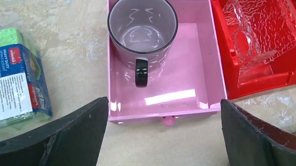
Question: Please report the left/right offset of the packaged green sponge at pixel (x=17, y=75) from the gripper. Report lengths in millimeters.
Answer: 180 millimeters left

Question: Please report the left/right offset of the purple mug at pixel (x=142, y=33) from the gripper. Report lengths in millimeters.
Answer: 45 millimeters left

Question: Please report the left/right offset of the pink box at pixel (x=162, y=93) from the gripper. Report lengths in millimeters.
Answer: 12 millimeters left

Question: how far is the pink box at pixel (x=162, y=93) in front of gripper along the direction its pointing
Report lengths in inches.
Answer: 4.5 inches

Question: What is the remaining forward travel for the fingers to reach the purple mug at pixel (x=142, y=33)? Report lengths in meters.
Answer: 0.193 meters

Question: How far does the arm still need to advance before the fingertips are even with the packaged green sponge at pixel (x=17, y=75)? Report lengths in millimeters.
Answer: 84 millimeters

